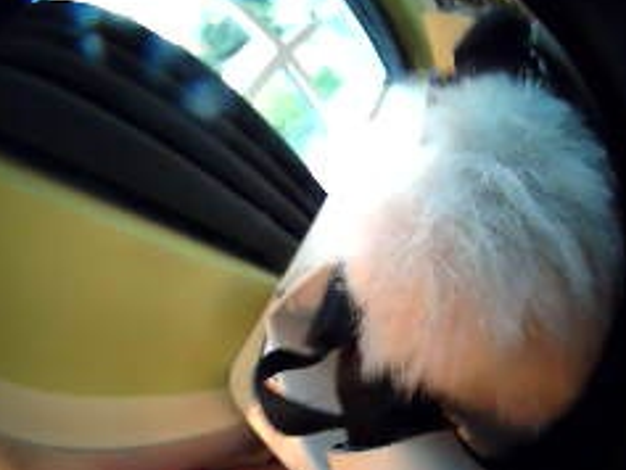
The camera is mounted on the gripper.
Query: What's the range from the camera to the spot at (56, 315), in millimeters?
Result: 112 mm.
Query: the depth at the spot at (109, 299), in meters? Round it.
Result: 0.18 m.
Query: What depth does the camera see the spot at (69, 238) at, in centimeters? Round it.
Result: 13 cm.
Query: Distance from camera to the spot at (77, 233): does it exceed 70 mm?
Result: Yes.
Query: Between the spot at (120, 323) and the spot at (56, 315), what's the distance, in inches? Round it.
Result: 4 in.
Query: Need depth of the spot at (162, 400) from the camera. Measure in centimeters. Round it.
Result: 27 cm.
